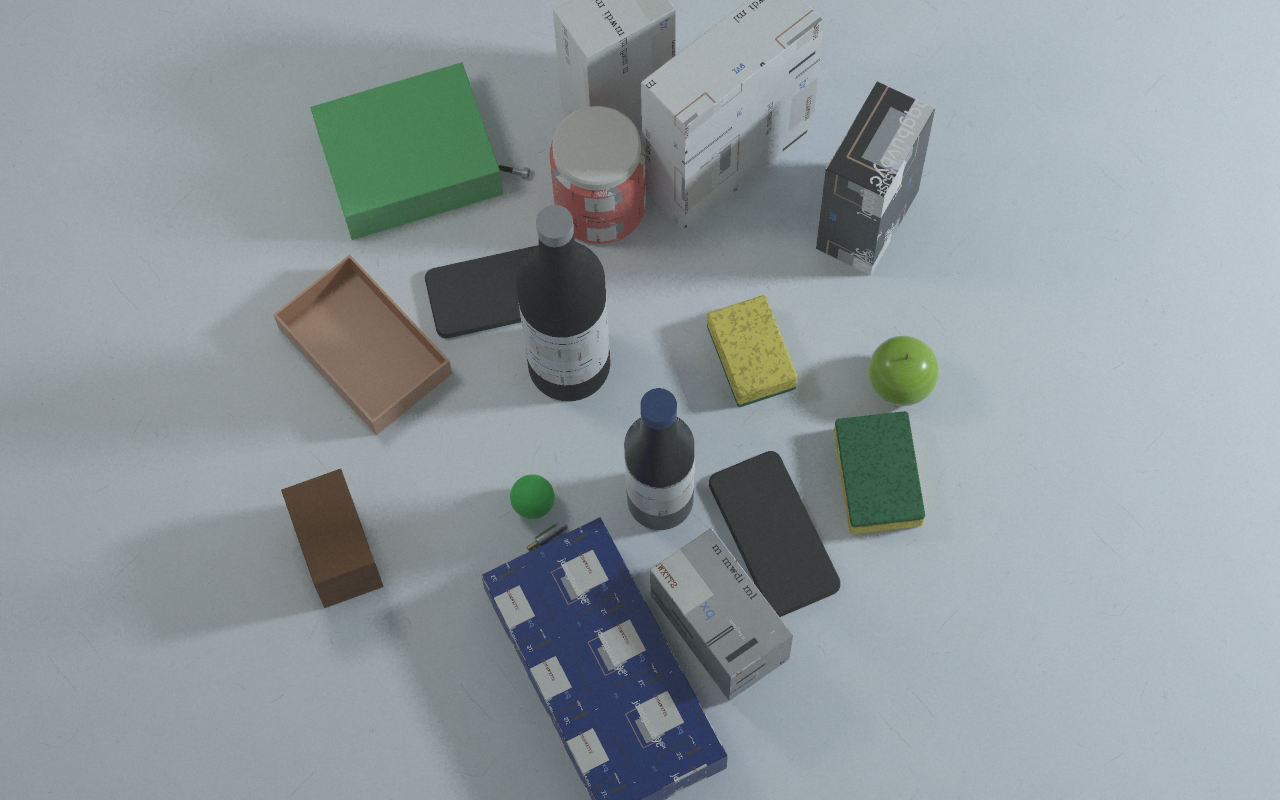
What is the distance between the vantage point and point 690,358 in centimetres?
231.1

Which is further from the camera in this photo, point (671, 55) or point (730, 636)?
point (671, 55)

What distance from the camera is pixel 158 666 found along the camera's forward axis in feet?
7.25

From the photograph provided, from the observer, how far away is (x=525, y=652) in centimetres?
216.0

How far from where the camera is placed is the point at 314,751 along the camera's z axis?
2180 millimetres

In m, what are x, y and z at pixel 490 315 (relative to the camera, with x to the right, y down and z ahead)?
(-0.138, -0.078, 2.320)

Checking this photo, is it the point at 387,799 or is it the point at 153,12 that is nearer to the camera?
the point at 387,799

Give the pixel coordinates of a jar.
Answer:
(599, 173)

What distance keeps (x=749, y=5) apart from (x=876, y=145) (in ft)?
0.55

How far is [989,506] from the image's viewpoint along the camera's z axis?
225.4 centimetres

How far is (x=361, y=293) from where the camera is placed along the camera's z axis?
7.663ft

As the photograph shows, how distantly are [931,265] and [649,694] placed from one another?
19.71 inches

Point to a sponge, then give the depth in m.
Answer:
[879,472], 2.240 m

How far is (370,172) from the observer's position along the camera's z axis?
7.644 ft

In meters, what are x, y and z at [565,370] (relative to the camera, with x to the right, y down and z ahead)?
(-0.066, -0.026, 2.227)

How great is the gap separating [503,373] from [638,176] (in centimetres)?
22.1

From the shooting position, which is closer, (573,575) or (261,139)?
(573,575)

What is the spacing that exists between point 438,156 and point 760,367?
361mm

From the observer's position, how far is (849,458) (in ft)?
7.37
